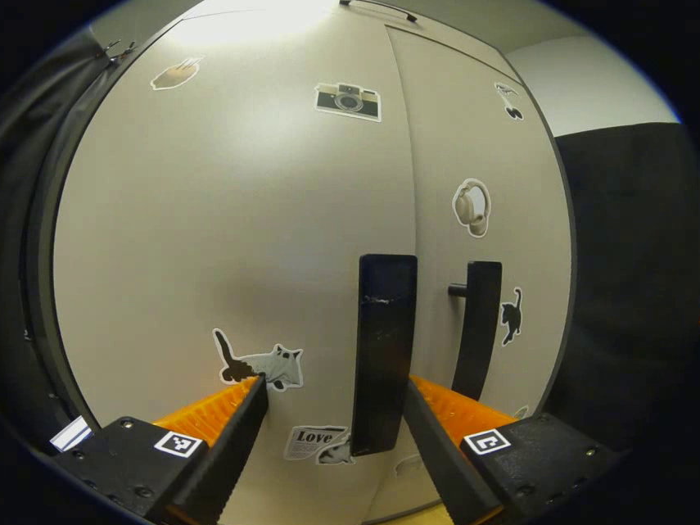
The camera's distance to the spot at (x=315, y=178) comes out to 14.0 centimetres.
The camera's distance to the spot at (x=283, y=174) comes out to 13.5 centimetres.
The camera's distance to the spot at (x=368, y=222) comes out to 14.8 centimetres.
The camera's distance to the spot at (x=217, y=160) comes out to 12.4 centimetres.
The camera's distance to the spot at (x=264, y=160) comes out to 13.2 centimetres.
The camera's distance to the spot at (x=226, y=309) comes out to 12.5 centimetres.
